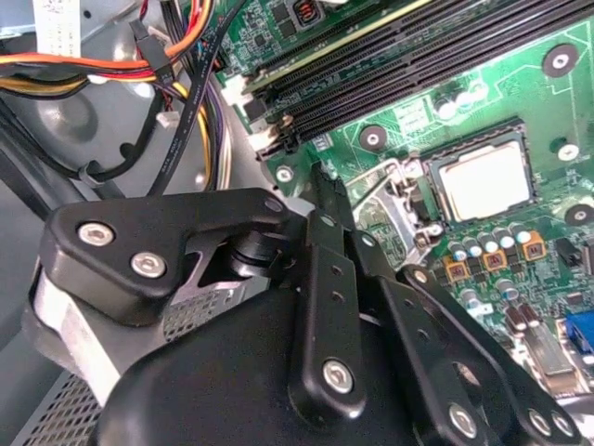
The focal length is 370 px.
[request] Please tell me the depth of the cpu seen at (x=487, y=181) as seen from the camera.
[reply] 6.2 in.
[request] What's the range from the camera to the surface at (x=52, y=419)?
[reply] Roughly 5.0 in from the viewpoint.
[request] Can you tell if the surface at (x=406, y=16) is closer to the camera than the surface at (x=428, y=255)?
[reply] Yes.
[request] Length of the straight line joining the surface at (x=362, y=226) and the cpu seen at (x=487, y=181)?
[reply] The distance is about 2.4 in.
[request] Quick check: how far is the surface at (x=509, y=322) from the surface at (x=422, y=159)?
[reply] Around 4.4 in.
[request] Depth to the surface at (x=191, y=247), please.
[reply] It's 3.6 in away.
